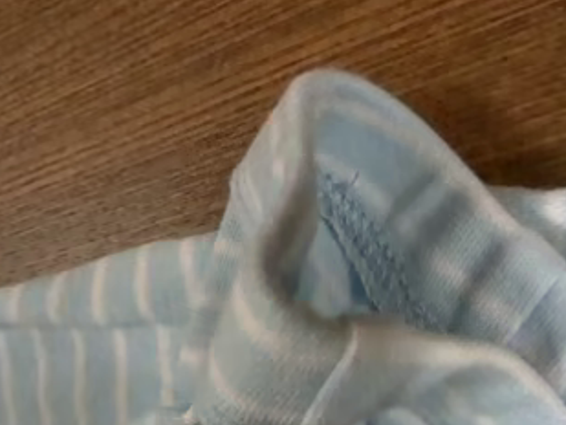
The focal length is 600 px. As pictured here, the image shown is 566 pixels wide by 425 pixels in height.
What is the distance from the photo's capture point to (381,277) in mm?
94

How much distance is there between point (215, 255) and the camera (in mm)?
104

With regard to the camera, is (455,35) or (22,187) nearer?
(455,35)

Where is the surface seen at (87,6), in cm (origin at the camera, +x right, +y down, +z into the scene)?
(-4.5, -4.8, 13.6)

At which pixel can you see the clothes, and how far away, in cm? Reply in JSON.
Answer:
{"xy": [457, 283], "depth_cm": 8.9}

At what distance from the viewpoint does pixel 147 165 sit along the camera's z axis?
0.12 meters

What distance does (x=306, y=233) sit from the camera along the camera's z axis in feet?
0.31

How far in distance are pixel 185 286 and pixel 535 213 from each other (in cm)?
6.1

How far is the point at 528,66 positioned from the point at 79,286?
0.305 ft

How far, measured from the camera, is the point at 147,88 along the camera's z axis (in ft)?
0.41

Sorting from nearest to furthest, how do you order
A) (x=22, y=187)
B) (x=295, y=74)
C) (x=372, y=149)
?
1. (x=372, y=149)
2. (x=295, y=74)
3. (x=22, y=187)

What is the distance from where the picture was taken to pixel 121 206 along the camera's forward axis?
0.12 meters

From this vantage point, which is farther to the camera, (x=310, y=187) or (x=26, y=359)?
(x=26, y=359)

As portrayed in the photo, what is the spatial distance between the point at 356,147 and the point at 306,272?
2.1cm

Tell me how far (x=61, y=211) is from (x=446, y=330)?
0.281 feet

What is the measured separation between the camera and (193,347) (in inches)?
4.18

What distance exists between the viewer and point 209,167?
117 millimetres

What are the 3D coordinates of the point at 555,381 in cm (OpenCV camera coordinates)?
(3.8, 2.4, 8.4)
